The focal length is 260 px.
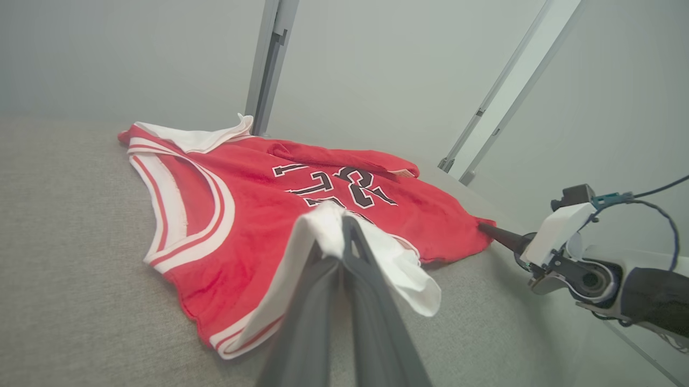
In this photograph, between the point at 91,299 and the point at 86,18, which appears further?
the point at 86,18

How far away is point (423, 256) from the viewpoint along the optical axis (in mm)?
278

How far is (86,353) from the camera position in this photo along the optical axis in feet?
0.407

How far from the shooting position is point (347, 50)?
690 mm

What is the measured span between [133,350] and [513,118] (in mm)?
1309

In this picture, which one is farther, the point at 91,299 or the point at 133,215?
the point at 133,215

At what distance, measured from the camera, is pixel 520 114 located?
104.7cm

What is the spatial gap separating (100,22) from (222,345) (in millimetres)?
580

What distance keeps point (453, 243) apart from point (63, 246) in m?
0.358

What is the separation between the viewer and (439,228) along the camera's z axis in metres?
0.342

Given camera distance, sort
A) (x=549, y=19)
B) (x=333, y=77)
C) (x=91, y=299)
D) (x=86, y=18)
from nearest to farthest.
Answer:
(x=91, y=299) → (x=86, y=18) → (x=333, y=77) → (x=549, y=19)

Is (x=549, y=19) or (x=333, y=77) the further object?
(x=549, y=19)

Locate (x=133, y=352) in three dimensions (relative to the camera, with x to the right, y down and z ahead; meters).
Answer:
(-0.112, 0.078, 0.133)

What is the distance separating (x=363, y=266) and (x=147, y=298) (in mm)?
153

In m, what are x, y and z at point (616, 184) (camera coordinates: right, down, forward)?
(0.923, -0.074, 0.858)

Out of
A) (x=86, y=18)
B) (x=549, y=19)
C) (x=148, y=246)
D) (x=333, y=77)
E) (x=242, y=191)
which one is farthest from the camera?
(x=549, y=19)

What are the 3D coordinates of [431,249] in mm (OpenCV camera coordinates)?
(97, 49, 296)

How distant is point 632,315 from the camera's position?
0.214 meters

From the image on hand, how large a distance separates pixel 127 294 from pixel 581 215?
1.283ft

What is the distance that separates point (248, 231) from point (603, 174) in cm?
119.0

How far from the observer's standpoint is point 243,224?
20.8cm

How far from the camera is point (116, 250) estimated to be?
0.170 metres

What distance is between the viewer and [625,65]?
0.820 m
